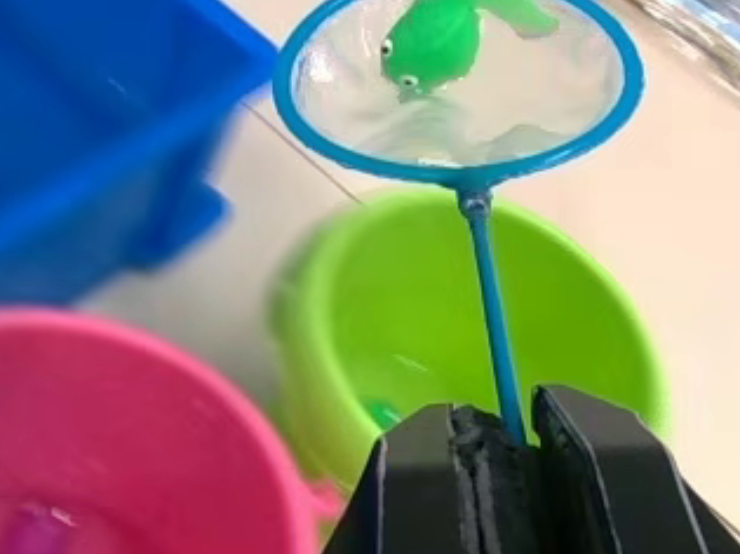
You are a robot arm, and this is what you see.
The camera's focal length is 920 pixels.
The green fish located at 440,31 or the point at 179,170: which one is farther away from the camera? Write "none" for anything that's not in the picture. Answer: point at 179,170
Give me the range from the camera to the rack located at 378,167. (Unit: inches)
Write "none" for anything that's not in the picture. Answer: none
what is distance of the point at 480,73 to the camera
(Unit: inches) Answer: 7.8
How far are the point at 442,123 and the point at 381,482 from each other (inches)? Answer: 5.3
